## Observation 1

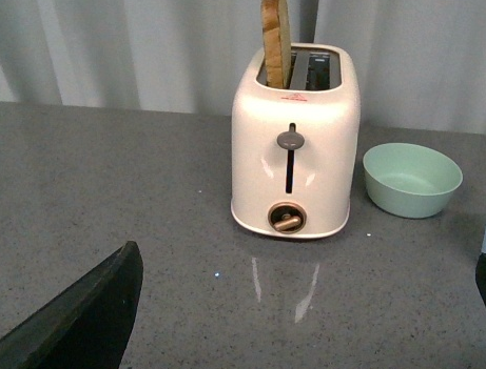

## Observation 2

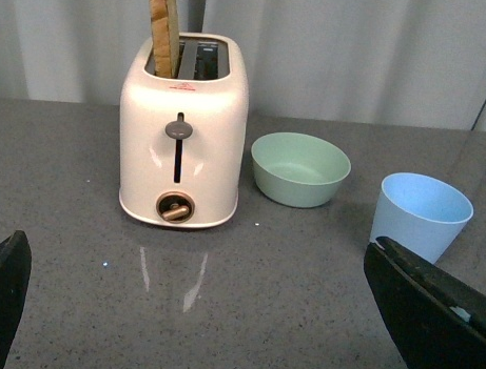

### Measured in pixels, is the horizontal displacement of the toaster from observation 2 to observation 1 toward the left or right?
Right

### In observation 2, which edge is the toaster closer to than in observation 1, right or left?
Left

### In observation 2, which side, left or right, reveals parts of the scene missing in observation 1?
Right

